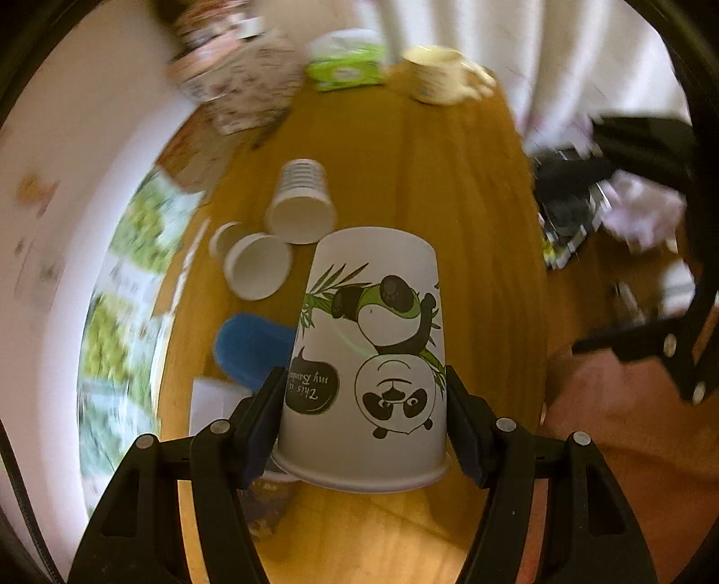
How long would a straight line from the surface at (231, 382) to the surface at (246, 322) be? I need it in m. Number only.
0.089
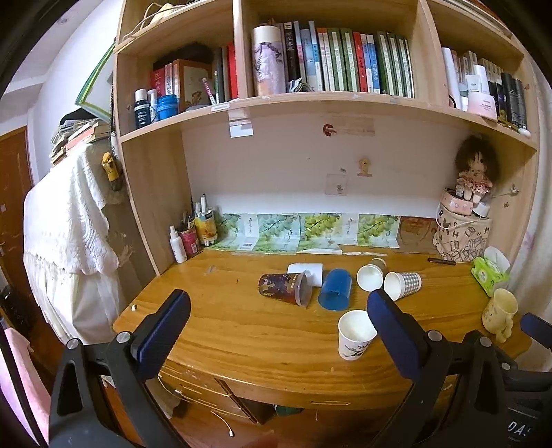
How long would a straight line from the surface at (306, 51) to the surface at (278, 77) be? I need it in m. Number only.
0.150
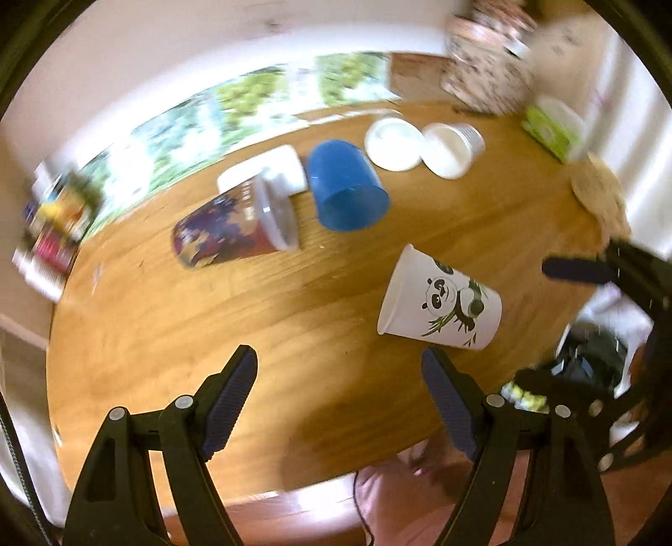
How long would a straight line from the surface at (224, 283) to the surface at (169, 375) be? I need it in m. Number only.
0.112
